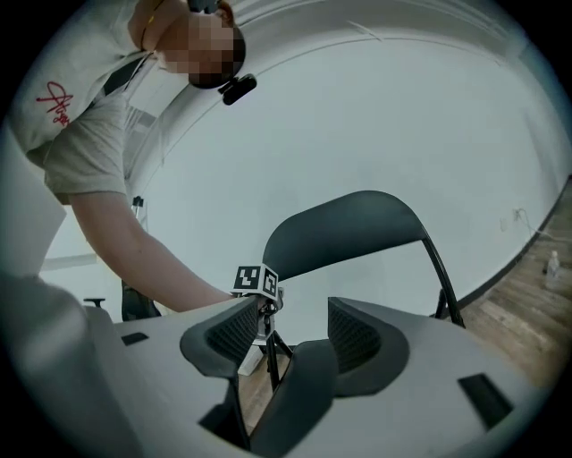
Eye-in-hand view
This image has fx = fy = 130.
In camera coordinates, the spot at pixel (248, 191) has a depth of 76 centimeters.
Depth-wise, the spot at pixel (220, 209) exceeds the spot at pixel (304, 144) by 18 centimeters.
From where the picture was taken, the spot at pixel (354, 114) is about 56 centimeters away.
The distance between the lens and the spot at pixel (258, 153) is 74 centimeters.
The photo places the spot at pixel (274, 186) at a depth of 71 centimeters.
